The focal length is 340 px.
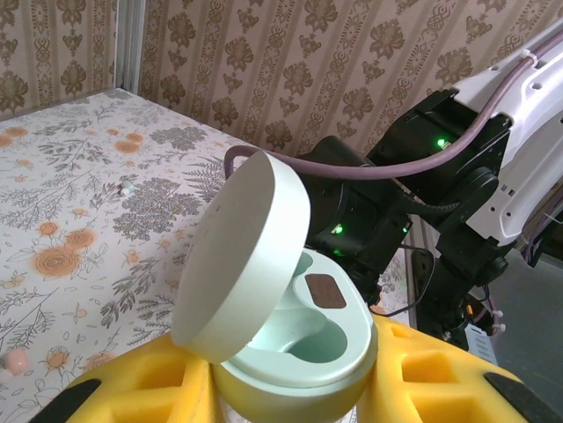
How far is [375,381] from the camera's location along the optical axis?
65 millimetres

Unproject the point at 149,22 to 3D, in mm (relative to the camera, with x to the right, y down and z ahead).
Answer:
(-304, -428, 767)

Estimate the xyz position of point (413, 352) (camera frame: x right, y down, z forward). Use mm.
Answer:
(26, 29, 69)

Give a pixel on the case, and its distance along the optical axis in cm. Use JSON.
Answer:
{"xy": [308, 344], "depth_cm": 7.8}

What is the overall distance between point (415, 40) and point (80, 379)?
2.468ft

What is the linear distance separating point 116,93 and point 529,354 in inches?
36.11

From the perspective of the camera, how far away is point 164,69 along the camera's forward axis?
81.3 centimetres

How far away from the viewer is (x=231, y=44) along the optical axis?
745 mm

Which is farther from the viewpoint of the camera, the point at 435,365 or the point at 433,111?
the point at 433,111

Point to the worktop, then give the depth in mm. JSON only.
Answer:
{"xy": [80, 292], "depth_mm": 359}

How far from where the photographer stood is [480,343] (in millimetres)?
498

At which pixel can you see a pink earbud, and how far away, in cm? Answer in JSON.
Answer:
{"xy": [16, 359], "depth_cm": 28.0}

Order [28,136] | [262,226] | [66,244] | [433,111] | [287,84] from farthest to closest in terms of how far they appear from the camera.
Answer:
[287,84] > [28,136] > [66,244] > [433,111] > [262,226]

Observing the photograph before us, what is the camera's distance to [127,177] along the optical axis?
0.537m

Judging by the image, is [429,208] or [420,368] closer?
[420,368]

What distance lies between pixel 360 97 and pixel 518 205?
0.416m

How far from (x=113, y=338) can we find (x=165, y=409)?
0.326m

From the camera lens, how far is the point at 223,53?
758mm

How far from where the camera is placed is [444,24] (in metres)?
0.631

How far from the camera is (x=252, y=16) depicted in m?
0.707
